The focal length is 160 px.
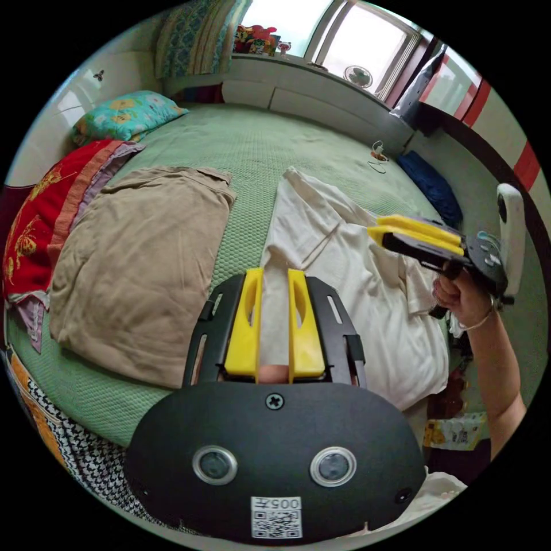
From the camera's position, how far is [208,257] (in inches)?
9.92

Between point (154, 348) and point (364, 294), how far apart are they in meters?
0.399

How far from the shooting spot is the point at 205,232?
0.262m

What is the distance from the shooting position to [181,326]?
20.3 centimetres

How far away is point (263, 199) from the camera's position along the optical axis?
1.166 feet

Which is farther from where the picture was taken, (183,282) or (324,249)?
(324,249)

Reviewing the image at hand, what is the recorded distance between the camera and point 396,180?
0.840 m

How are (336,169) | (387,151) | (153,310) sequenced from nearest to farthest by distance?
(153,310) < (336,169) < (387,151)

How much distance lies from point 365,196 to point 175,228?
2.034 feet

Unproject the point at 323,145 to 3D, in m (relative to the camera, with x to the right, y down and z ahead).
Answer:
(0.260, -0.769, 0.727)

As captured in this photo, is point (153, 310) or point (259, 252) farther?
point (259, 252)

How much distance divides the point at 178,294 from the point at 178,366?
108mm

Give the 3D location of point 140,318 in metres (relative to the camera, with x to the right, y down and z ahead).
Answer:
(-0.200, 0.058, 0.178)

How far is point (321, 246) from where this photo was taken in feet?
1.126

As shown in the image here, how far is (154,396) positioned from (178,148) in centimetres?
73.9

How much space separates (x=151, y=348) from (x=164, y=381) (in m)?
0.055

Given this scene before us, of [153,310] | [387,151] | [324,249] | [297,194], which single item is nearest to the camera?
[153,310]

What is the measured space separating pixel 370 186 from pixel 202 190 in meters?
0.695

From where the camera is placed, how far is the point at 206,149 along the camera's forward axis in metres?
0.430

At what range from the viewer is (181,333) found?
0.659 feet

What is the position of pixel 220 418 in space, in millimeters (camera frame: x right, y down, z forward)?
(-20, 48, 40)

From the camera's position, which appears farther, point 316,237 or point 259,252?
point 316,237

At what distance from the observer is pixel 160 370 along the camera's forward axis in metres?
0.174
